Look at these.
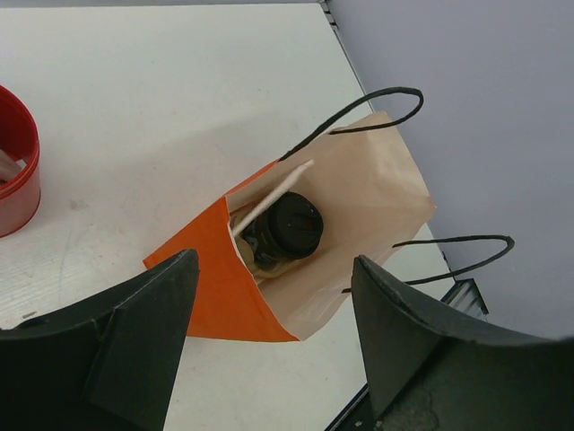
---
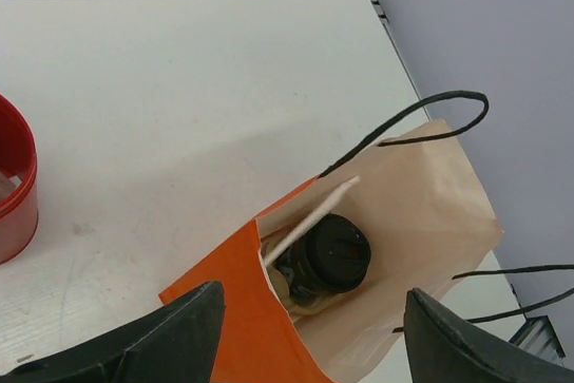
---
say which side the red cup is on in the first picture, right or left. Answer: left
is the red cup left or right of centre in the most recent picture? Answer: left
